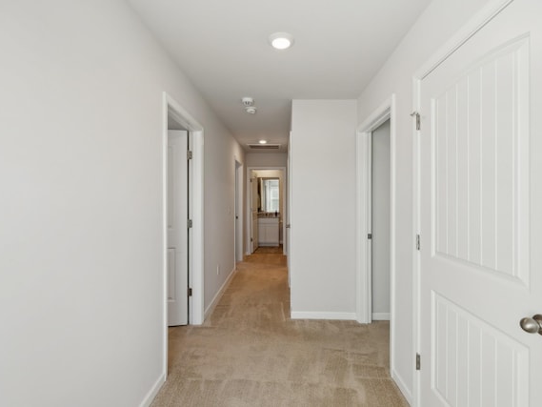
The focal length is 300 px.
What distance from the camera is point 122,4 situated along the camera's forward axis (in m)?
1.62

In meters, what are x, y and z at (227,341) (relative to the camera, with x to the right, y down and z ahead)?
(-0.40, 1.26, 2.78)

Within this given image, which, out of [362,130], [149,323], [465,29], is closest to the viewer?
[465,29]

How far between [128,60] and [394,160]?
181 centimetres

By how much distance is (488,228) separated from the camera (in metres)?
1.18

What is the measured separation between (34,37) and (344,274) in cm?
308

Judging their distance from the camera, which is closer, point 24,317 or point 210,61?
point 24,317

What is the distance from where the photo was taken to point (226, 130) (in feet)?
15.2

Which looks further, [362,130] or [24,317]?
[362,130]

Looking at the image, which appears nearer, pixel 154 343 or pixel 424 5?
pixel 424 5

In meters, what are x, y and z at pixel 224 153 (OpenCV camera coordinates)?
(-0.68, -0.73, 4.50)

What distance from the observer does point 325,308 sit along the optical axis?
3.34m

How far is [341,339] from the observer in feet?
9.24

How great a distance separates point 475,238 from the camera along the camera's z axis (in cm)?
126

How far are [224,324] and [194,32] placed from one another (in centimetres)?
263

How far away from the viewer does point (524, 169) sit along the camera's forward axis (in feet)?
3.32

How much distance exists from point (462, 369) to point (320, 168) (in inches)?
90.6

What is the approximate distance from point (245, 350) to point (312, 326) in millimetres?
832

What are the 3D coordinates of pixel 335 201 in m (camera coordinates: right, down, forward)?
(0.71, -0.02, 3.33)

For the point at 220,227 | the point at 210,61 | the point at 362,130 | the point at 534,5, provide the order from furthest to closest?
the point at 220,227
the point at 362,130
the point at 210,61
the point at 534,5

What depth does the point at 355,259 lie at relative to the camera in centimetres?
326

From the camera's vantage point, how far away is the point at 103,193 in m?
1.47

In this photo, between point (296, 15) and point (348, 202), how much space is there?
2.01m
